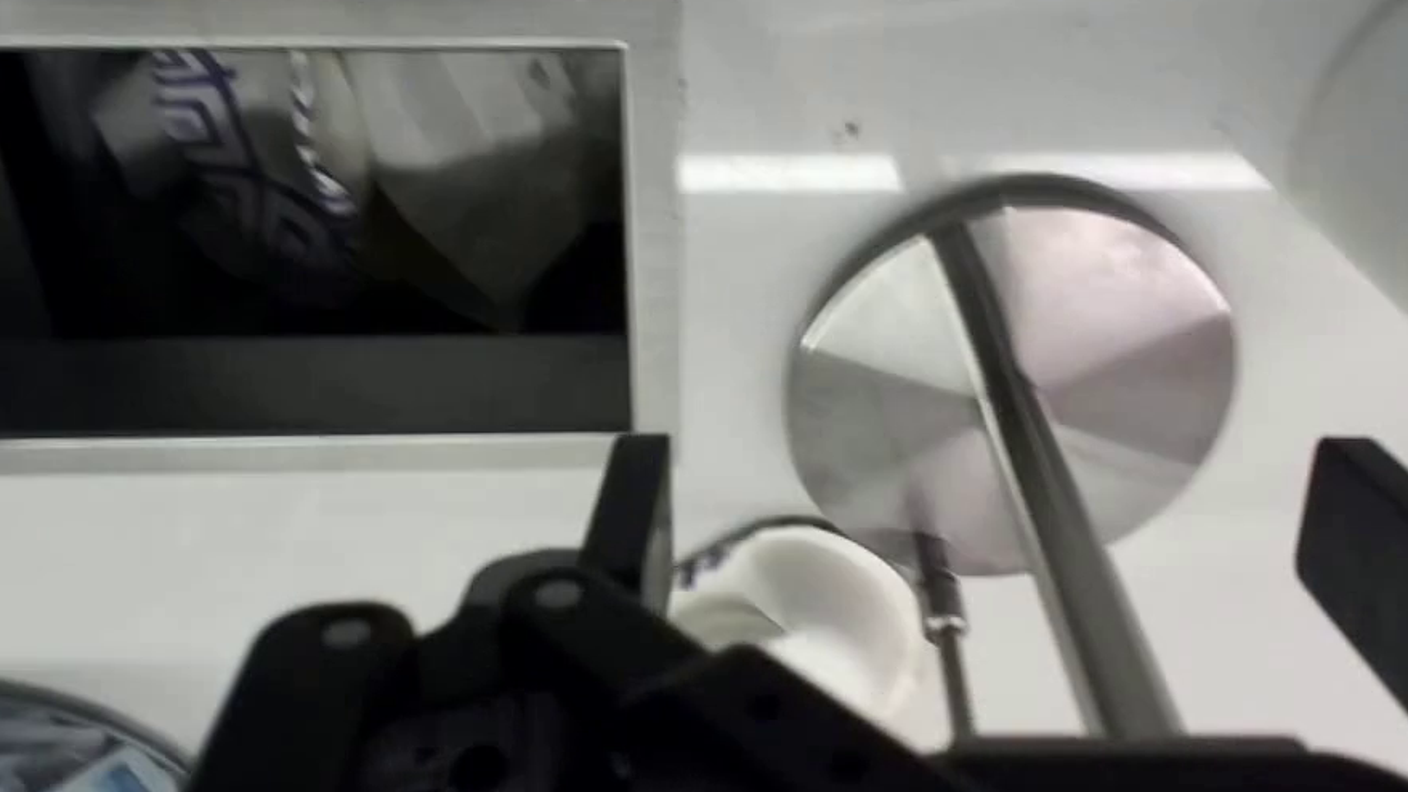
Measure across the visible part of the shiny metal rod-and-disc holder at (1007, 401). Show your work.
True span: about 16.1 cm
Edge pixels: (788, 421), (1182, 485)
Span in pixels = sqrt((1182 - 788)^2 + (485 - 421)^2) = 399 px
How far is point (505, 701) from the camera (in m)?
0.112
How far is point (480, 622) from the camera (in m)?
0.116
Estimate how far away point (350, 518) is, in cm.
47.3
